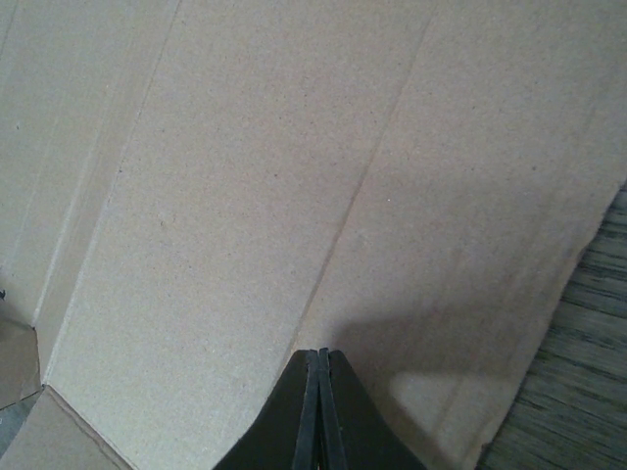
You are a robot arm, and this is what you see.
The spot at [330, 224] — depth?
About 4.0 in.

The spot at [564, 268] and the spot at [325, 68]: which one is nearer to the camera?
The spot at [564, 268].

Do you think the spot at [289, 172] or the spot at [149, 405] is closer to the camera?
The spot at [289, 172].

Does the spot at [308, 63] sit beyond the 3 in mark from the camera? Return a boolean.
True

Tell me the distance from the camera to the spot at [209, 270].
About 4.8 in.

